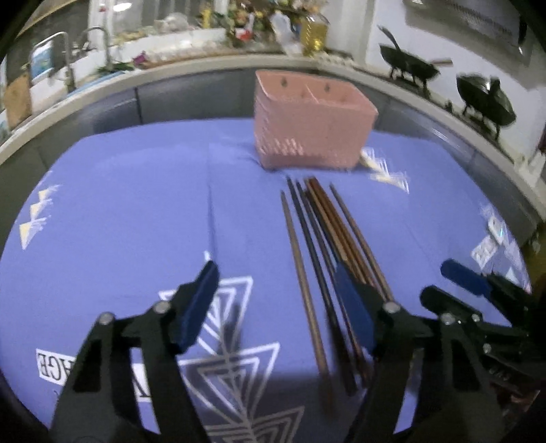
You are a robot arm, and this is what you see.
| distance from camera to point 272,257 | 0.20 m |
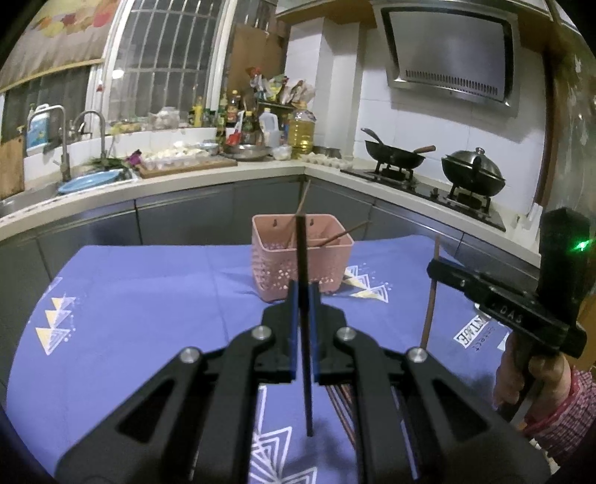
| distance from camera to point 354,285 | 0.46 m |
